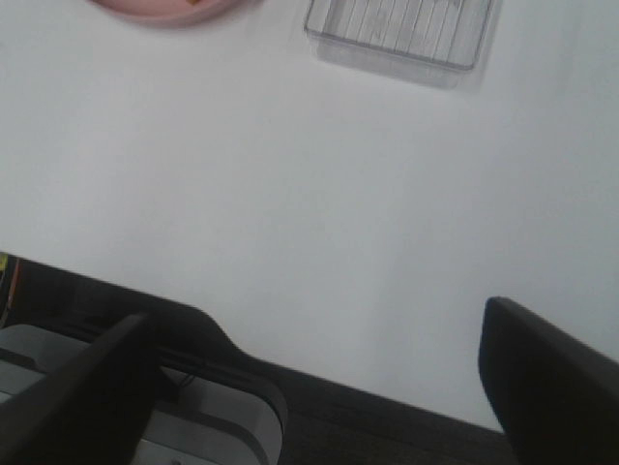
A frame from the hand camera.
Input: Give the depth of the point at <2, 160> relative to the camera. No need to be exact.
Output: 41 centimetres
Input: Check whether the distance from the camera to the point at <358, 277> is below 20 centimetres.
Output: Nope
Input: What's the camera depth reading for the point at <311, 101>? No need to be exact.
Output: 41 centimetres
